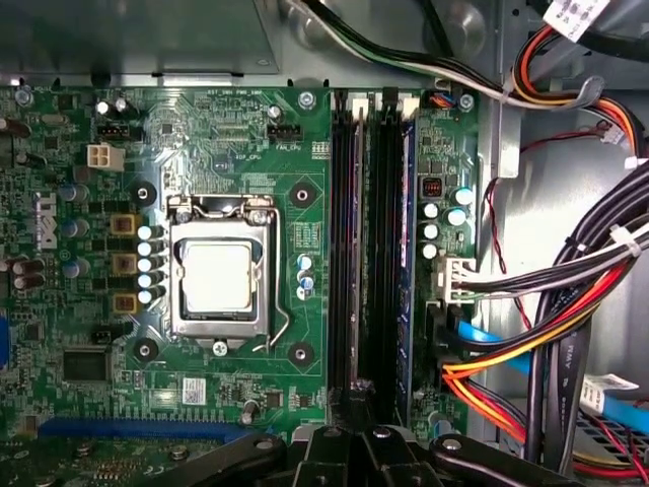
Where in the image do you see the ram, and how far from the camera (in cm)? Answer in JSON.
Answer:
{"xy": [355, 255], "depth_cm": 18.4}

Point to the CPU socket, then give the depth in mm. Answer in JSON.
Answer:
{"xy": [218, 275], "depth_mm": 185}

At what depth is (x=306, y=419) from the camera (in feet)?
0.635

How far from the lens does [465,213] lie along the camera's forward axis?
0.599 ft

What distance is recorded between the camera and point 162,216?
188 millimetres

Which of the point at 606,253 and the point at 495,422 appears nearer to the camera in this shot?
the point at 606,253

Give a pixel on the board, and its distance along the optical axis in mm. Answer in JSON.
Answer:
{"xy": [234, 122], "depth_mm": 187}

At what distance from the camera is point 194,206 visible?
0.609ft

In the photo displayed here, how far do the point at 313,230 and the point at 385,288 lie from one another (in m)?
0.043

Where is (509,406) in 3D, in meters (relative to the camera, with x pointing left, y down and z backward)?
(-0.070, 0.059, -0.150)

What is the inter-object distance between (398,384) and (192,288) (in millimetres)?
103

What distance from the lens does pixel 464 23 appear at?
7.57 inches

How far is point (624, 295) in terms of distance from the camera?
20.6cm

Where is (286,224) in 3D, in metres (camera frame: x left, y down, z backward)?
(0.017, -0.011, -0.189)

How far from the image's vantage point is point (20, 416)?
0.644 ft

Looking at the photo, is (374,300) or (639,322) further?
(639,322)

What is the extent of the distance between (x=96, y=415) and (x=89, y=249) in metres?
0.082

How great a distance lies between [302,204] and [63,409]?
6.12 inches

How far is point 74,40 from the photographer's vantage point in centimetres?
16.0
